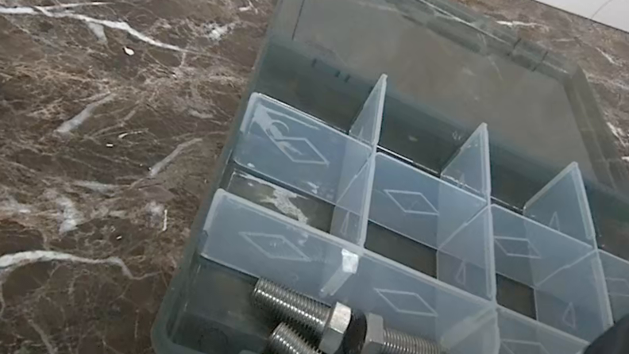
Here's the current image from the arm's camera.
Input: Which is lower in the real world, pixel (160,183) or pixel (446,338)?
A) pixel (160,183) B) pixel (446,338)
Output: A)
